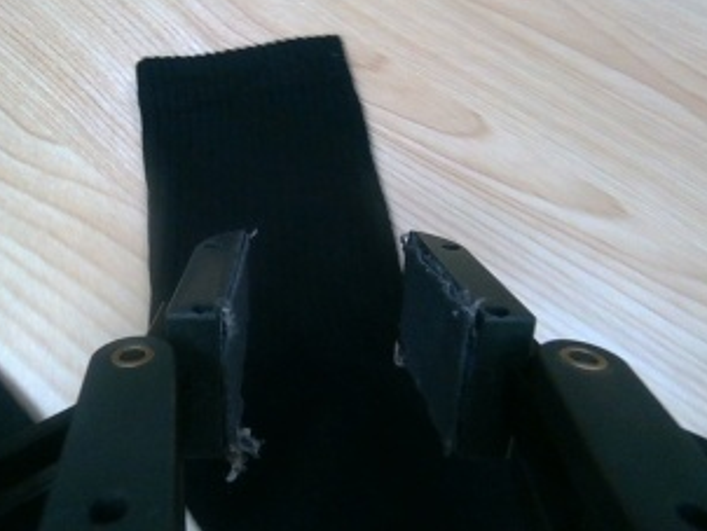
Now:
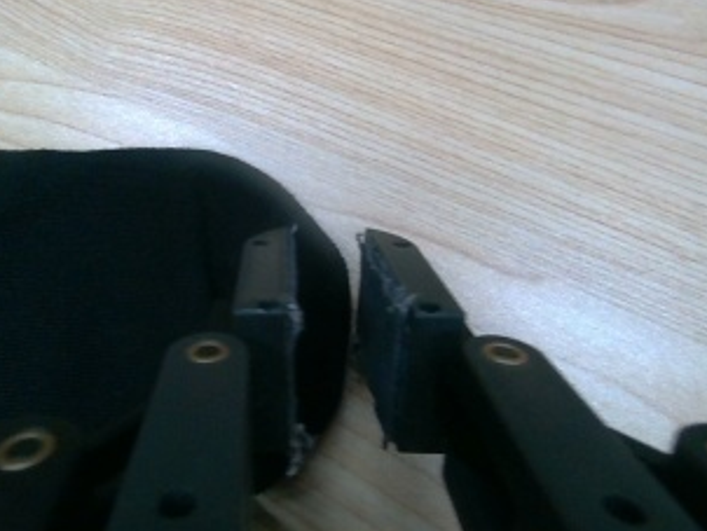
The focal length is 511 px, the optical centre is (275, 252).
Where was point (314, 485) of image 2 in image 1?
out of view
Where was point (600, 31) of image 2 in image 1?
[579, 237]
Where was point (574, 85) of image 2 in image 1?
[542, 285]
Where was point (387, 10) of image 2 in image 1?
[397, 178]
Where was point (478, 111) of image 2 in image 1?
hidden
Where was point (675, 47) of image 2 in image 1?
[640, 267]
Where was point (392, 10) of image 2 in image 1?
[402, 179]
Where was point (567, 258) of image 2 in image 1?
hidden
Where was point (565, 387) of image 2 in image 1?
on the gripper
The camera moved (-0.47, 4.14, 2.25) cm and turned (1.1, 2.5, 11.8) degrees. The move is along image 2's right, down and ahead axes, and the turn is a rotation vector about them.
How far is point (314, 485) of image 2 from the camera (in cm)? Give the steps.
Same point in image 1: out of view, so can't triangulate
Estimated depth ≈ 10.1 cm
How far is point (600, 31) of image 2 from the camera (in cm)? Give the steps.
Same point in image 1: (579, 237)
Lens distortion: small
Without the rotation = (579, 237) rotated by (-1.1, -2.5, -11.8) degrees = (541, 189)
Disparity in y = 189 − 31 = 158 px
Pixels from centre = 189 − 252 = -63 px
Depth = (focal length × move down − pixels from centre × move ahead) ÷ disparity = (511 × 4.14 − (-63) × 2.25) ÷ 158 = (2115.54 − (-141.75)) ÷ 158 = 2257.29 ÷ 158 = 14.3 cm
